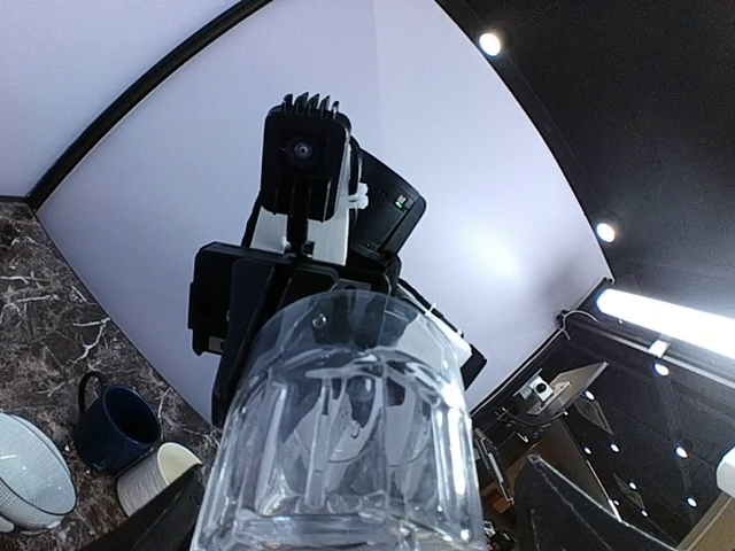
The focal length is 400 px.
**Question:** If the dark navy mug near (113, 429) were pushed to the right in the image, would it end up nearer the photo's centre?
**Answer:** yes

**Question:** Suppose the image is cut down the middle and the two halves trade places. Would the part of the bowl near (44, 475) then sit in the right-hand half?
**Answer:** yes

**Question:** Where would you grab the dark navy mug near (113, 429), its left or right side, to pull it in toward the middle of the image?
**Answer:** right

